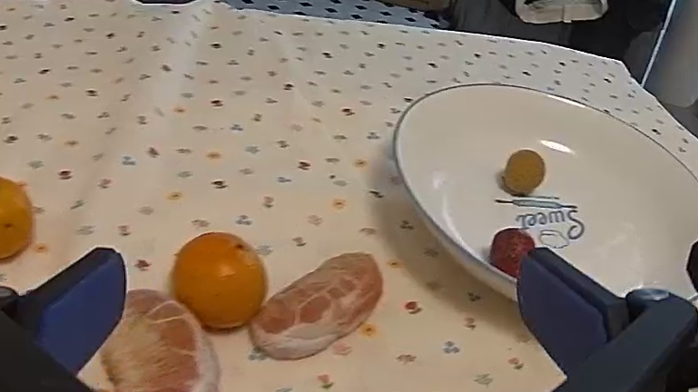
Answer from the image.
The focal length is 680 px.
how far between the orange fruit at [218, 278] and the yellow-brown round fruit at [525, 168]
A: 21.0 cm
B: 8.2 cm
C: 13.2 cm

A

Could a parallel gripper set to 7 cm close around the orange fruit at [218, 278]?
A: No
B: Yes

B

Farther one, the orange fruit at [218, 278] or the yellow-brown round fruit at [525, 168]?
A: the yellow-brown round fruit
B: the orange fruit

A

